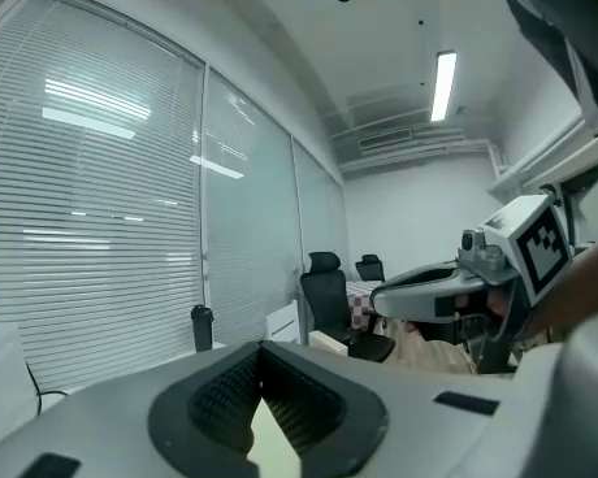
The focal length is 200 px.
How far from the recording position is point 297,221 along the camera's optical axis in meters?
1.76

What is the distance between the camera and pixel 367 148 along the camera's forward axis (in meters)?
3.23

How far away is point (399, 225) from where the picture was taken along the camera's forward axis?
338.4 centimetres

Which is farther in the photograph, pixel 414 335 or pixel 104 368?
pixel 414 335

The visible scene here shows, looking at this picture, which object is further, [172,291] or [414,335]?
[414,335]

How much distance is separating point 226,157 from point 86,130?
0.72 m

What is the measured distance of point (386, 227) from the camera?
3464 mm

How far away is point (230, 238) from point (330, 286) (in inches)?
40.33

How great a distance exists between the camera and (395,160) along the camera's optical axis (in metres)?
3.25

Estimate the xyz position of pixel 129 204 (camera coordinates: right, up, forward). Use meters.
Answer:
(-0.609, 0.132, 0.542)

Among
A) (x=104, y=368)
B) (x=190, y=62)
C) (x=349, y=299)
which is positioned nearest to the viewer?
(x=104, y=368)

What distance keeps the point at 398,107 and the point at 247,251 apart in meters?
3.32

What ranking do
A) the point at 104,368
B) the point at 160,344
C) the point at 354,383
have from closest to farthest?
the point at 354,383 < the point at 104,368 < the point at 160,344

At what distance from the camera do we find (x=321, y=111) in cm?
280.8

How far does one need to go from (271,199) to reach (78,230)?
3.858ft

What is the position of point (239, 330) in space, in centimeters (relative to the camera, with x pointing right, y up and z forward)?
(-31.0, -51.0, 98.4)

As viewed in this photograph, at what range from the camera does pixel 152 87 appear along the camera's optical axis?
0.62 m

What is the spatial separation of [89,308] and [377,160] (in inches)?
153.79

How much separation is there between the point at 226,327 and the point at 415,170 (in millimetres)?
3843

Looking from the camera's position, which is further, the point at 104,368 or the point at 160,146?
the point at 160,146

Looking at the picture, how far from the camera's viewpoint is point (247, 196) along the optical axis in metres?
1.17

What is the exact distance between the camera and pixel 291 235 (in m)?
1.65

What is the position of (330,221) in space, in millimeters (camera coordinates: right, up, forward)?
(439, 240, 2736)
